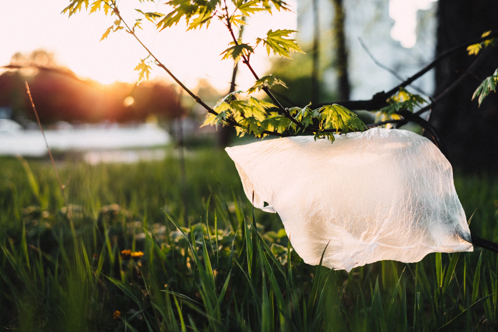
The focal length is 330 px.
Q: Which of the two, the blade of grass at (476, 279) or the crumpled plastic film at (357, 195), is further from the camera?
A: the blade of grass
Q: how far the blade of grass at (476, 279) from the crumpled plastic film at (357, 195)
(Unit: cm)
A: 26.2 centimetres
